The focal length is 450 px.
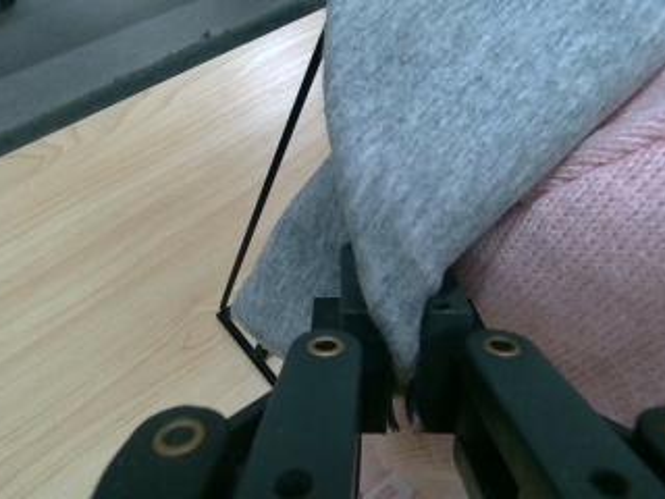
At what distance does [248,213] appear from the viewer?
0.901 ft

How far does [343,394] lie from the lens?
6.1cm

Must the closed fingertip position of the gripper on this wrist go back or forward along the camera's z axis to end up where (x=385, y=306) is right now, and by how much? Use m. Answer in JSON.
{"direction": "back", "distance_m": 0.029}

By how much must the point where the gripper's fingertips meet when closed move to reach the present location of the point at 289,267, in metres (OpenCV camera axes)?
(-0.024, -0.002, 0.018)

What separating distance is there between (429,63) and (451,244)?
0.127ft

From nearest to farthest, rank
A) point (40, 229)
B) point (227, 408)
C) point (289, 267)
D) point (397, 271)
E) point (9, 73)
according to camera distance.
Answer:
point (397, 271) < point (289, 267) < point (227, 408) < point (40, 229) < point (9, 73)

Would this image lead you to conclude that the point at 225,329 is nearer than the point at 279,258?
No

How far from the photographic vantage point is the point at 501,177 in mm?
88

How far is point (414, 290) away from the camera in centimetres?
8.4

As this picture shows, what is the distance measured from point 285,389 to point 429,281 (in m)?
0.035

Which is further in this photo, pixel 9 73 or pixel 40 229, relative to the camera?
pixel 9 73

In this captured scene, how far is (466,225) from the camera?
0.087m

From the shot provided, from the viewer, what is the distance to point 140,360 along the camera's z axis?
0.734ft

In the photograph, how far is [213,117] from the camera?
0.318 metres

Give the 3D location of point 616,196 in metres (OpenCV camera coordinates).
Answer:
(0.054, -0.010, 0.083)

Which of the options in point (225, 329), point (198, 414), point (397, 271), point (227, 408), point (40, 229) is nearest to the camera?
point (198, 414)

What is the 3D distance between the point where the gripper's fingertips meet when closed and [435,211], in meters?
0.032

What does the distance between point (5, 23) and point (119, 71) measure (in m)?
0.425

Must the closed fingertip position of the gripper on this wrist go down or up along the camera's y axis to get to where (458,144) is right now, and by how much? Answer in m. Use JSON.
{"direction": "up", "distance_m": 0.028}

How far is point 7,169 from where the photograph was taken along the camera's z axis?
0.941 feet

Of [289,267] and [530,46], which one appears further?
[289,267]

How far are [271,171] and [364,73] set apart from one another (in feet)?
0.304

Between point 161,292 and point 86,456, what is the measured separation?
83 mm

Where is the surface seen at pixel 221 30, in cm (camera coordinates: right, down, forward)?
(-33.3, -65.8, 135.4)

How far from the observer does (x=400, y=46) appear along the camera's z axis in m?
0.094

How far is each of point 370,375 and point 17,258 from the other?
25.0cm

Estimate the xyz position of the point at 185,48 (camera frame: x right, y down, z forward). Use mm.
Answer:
(-420, -576, 1297)
